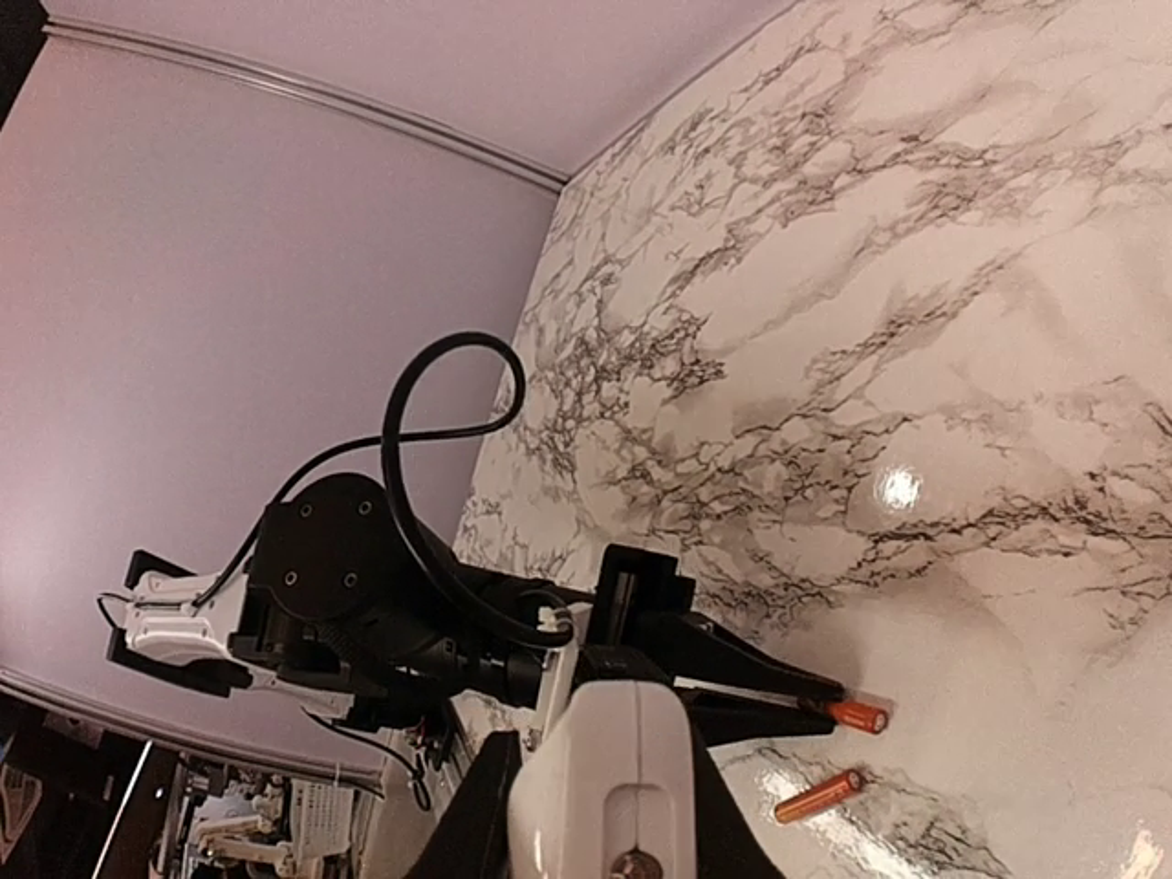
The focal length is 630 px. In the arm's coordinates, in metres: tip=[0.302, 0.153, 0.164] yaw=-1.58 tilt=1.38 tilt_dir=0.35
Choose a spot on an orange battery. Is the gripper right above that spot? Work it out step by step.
Orange battery: at (845, 786)
Where the gripper would land: (1015, 743)
Error right in the picture ≈ -0.069 m
Error up in the picture ≈ 0.005 m (as if seen from straight overhead; perspective puts the point's pixel below the landing spot)
Picture right, in the arm's axes = (cos(yaw), sin(yaw)) = (cos(-1.58), sin(-1.58)) = (-0.009, -1.000)
Picture up, in the arm's axes = (-sin(yaw), cos(yaw)) = (1.000, -0.009)
Move = error right × picture right + error up × picture up = -0.069 × (-0.009, -1.000) + 0.005 × (1.000, -0.009) = (0.006, 0.069) m
Target = tip + move = (0.302, 0.153) + (0.006, 0.069) = (0.308, 0.222) m
Distance to move = √(0.006² + 0.069²) = 0.069 m
Lined up (within 0.02 m)? 0.069 ≥ 0.02, so no
